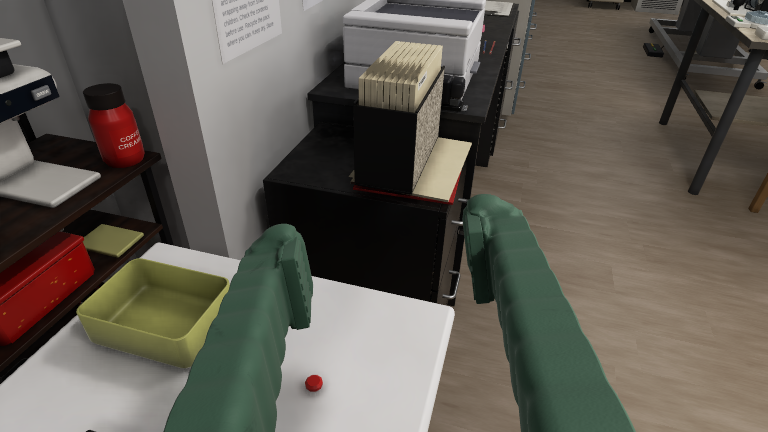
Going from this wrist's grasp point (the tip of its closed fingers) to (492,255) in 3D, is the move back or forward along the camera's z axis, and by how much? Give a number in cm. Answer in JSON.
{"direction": "back", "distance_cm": 5.1}

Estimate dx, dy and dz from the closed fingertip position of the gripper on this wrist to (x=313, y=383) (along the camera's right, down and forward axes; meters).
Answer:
(-0.060, 0.122, 0.168)

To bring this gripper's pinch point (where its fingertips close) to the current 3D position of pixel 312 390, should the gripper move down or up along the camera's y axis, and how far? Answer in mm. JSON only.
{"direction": "down", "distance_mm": 127}

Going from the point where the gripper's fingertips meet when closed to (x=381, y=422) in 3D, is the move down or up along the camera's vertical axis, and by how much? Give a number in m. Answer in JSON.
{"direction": "down", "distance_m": 0.146}

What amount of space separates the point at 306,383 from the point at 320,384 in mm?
12

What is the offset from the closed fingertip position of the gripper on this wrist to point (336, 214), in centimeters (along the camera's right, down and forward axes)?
(-11.7, -2.1, 94.3)

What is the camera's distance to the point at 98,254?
102.7cm

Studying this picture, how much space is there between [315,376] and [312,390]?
12mm

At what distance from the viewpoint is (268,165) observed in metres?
1.307

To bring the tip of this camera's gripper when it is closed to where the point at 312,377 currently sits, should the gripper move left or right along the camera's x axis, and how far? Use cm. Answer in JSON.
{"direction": "left", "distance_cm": 6.1}

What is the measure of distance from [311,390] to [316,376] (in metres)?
0.012

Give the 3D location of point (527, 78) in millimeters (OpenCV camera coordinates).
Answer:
(1132, -1085, 3806)

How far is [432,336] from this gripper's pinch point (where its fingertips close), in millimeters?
245

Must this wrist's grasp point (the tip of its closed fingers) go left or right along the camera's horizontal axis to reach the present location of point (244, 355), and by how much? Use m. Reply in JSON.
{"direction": "left", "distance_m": 0.039}

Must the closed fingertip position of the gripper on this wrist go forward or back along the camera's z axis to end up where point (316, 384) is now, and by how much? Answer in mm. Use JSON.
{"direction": "forward", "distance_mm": 168}

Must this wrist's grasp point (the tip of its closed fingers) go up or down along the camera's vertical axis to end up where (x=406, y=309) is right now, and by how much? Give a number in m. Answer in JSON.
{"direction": "down", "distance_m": 0.076}

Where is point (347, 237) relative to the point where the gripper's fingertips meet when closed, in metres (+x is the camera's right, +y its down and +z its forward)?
(-0.092, 0.036, 0.975)

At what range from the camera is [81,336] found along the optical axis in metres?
0.446

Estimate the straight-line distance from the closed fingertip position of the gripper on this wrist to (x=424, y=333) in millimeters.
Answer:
245

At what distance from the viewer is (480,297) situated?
0.658 ft
